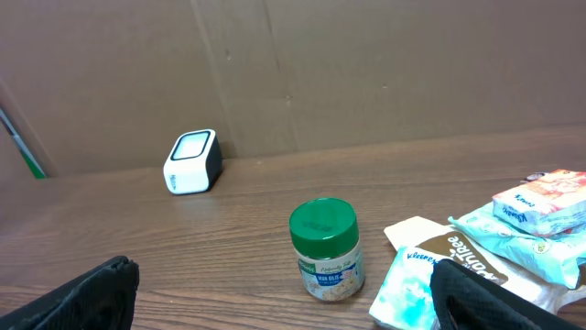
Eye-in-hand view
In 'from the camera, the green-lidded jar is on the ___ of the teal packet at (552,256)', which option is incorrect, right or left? right
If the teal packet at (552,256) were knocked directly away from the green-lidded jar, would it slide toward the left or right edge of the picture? right
